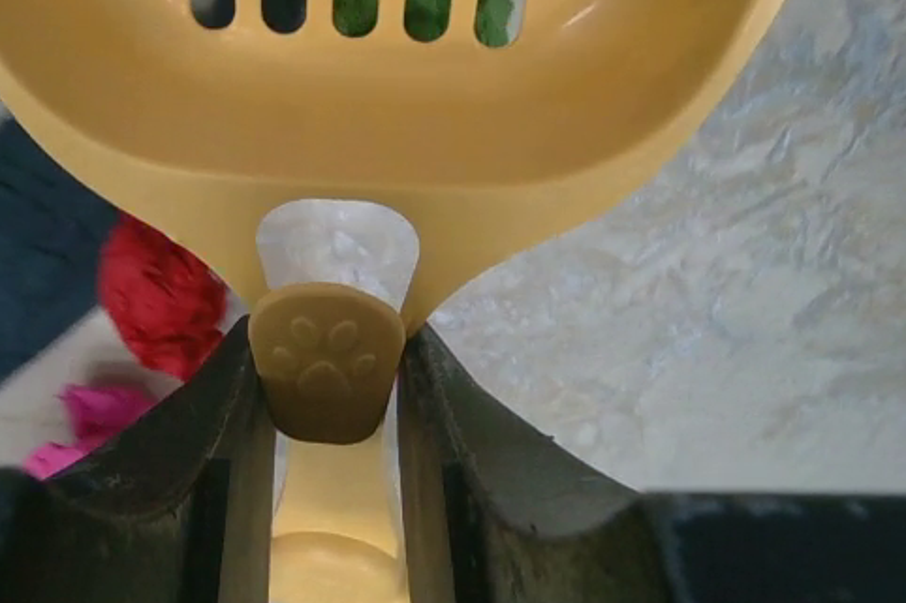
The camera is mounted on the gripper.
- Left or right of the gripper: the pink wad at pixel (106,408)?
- To bring the tool in line with the pink wad at pixel (106,408), nudge it left.
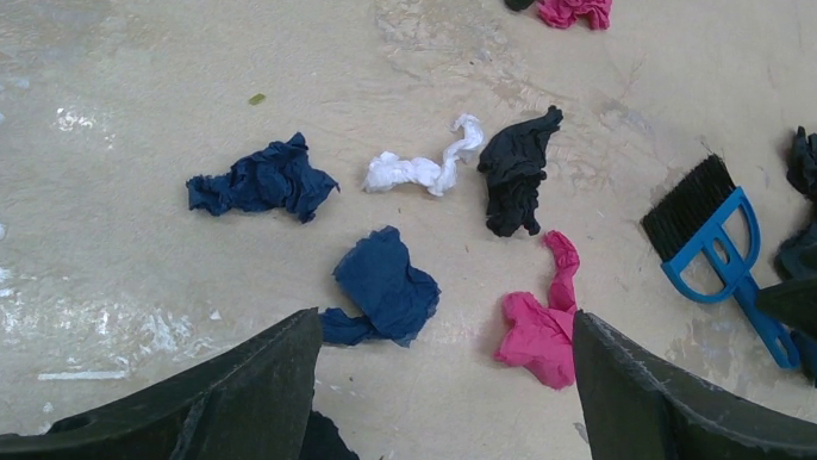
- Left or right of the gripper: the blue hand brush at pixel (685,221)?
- To bring the tool in line with the blue hand brush at pixel (685,221), nudge it right.
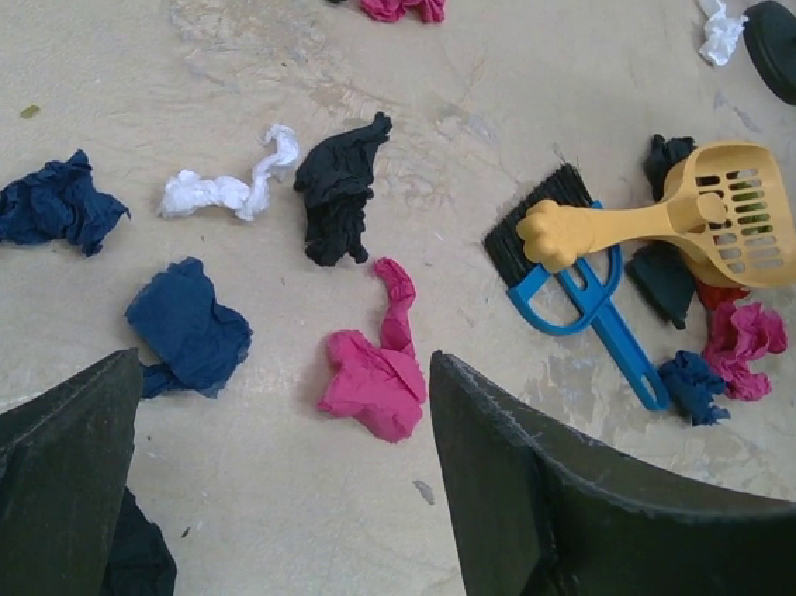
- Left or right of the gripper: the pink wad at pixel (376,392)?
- To bring the tool in line with the pink wad at pixel (376,392), nudge it right.
